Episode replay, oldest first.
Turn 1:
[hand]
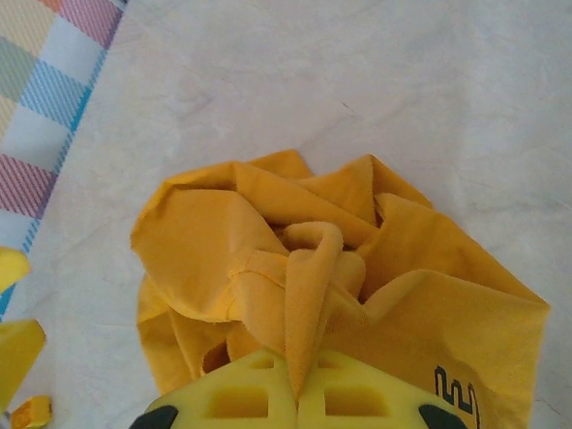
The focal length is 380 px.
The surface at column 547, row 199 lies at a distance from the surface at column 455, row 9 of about 188 mm.
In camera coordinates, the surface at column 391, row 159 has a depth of 317 mm.
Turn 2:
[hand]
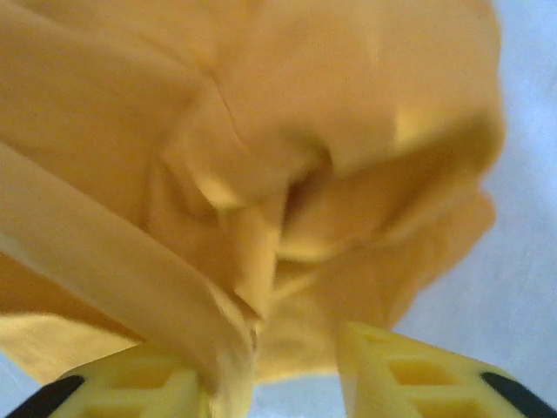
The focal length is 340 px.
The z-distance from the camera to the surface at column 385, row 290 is 142 mm.
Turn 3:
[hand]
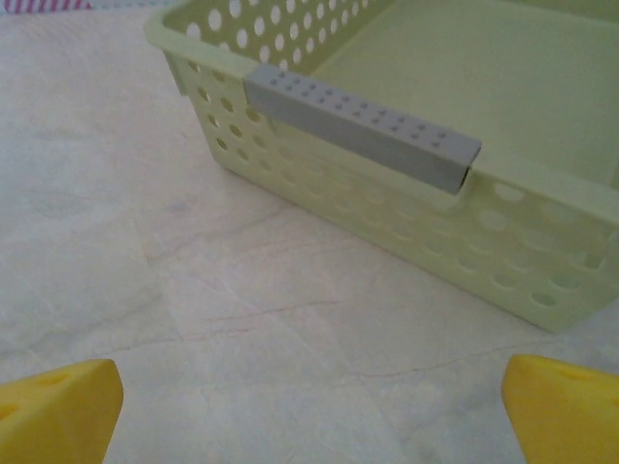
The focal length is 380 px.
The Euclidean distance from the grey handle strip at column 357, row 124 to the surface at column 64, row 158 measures 206 mm.
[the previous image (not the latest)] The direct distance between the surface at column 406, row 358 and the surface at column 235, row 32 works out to 143 mm.
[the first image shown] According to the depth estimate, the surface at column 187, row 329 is 285 mm from the camera.
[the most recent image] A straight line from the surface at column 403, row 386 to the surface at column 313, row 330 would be 42 mm long.
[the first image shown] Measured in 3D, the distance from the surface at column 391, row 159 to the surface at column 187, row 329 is 212 mm.
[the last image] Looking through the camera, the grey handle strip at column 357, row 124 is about 116 mm away.
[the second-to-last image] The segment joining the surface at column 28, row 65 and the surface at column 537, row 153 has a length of 224 mm.
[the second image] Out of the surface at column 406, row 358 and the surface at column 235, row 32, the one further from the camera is the surface at column 235, row 32.
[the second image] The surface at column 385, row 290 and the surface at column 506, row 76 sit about 122 mm from each other.
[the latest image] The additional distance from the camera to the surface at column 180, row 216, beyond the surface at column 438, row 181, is 89 mm.
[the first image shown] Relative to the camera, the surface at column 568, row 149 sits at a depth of 248 mm.
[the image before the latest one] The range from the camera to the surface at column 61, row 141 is 130 mm.
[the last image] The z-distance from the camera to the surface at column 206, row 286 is 177 mm.
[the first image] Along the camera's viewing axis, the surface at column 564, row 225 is 237 mm out.
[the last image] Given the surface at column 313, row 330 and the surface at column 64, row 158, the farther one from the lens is the surface at column 64, row 158.
